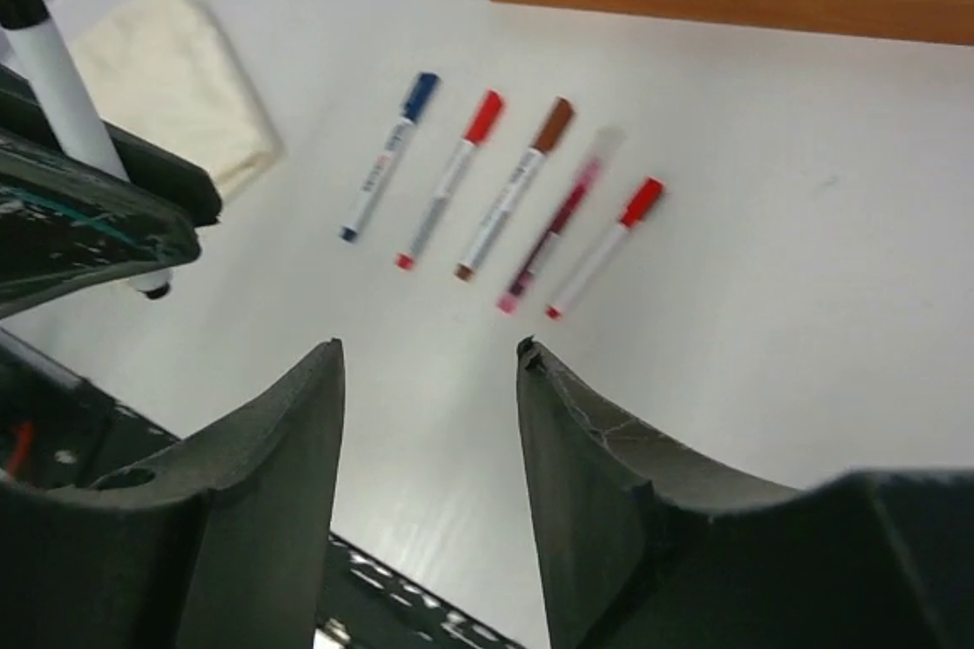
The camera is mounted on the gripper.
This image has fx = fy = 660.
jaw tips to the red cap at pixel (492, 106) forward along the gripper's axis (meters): 0.297
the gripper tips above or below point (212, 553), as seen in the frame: above
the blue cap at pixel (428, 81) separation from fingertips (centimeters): 36.6
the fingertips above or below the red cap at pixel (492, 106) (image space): below
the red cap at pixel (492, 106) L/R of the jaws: right
